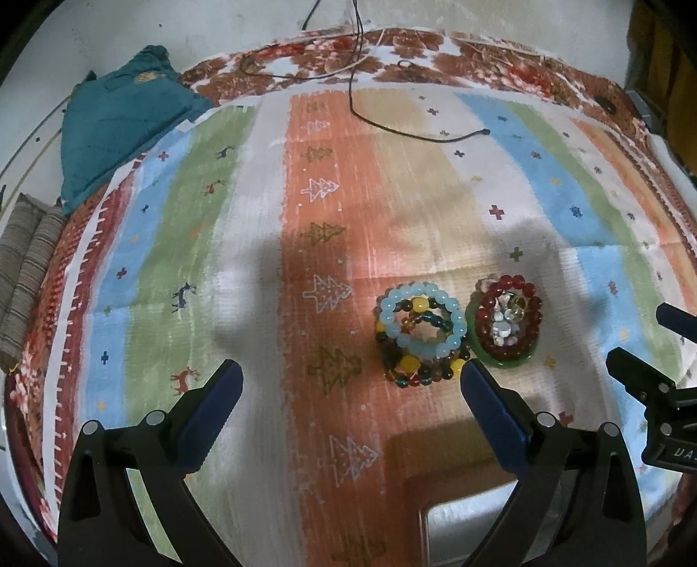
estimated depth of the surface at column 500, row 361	19 cm.
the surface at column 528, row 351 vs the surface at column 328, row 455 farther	The surface at column 528, row 351.
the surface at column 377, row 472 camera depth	16 cm.
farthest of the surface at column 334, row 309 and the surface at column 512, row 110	The surface at column 512, row 110.
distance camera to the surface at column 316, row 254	25 cm.
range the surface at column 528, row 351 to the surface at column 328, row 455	18 cm.
